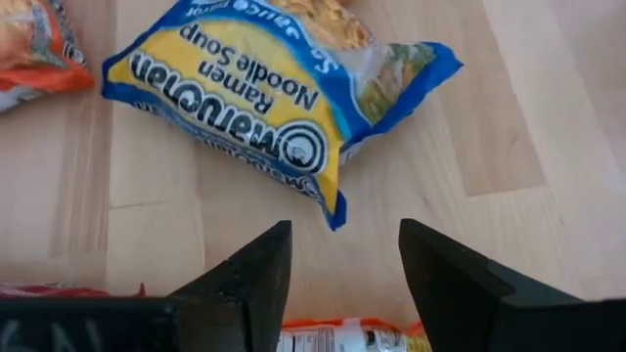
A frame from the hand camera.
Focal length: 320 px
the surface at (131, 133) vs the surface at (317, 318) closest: the surface at (317, 318)
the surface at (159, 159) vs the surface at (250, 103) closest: the surface at (250, 103)
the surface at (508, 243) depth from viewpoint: 6.3 inches
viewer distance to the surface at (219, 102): 5.1 inches
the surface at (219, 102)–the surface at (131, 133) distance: 2.8 inches
